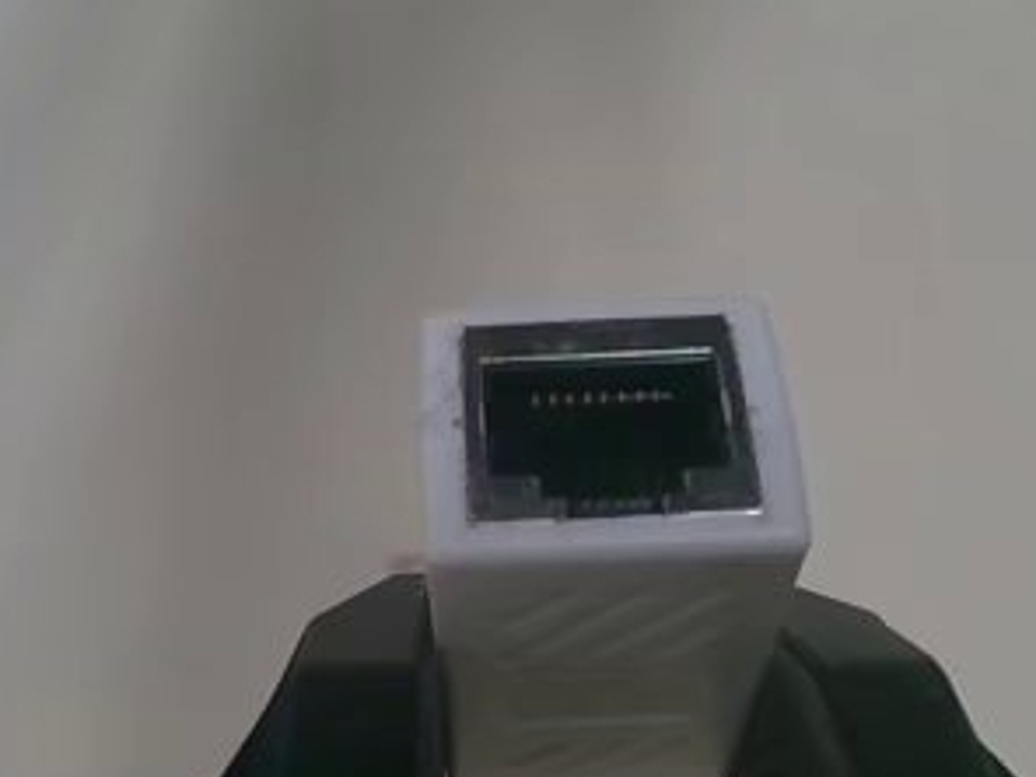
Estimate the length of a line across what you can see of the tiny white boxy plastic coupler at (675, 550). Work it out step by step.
Real size: about 2.1 cm
Edge pixels: (427, 565), (811, 543)
Size in pixels = sqrt((811 - 427)^2 + (565 - 543)^2) = 385 px
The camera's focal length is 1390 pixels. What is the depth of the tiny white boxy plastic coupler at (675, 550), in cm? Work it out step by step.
Distance from the camera = focal length * real size / size in pixels = 1390 * 2.1 / 385 = 7.6 cm
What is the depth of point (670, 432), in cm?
7.8
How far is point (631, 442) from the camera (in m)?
0.08
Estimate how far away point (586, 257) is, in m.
0.20
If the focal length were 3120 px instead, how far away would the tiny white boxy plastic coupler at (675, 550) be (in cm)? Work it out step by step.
Distance from the camera = focal length * real size / size in pixels = 3120 * 2.1 / 385 = 17.0 cm
